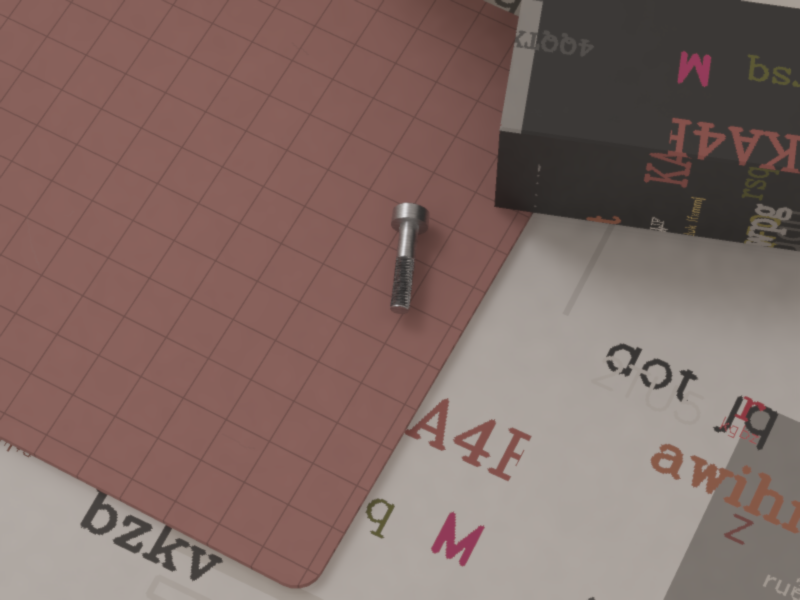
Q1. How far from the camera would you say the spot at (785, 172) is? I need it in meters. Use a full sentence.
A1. From the lens, the spot at (785, 172) is about 0.701 meters away.

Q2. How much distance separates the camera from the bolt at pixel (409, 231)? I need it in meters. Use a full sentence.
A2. The camera is separated from the bolt at pixel (409, 231) by 0.735 meters.

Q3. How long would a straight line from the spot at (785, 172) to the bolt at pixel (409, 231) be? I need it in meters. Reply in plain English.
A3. Straight-line distance, the spot at (785, 172) to the bolt at pixel (409, 231): 0.115 meters.

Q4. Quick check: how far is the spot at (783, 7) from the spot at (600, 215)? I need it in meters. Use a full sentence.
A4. The direct distance between the spot at (783, 7) and the spot at (600, 215) works out to 0.083 meters.

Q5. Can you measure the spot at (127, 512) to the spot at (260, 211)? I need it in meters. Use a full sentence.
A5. A straight line from the spot at (127, 512) to the spot at (260, 211) would be 0.104 meters long.

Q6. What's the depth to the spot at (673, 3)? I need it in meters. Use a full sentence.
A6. From the viewpoint of this photo, the spot at (673, 3) is 0.725 meters away.

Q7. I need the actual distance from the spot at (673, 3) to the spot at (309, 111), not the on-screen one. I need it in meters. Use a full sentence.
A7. The actual distance between the spot at (673, 3) and the spot at (309, 111) is close to 0.120 meters.

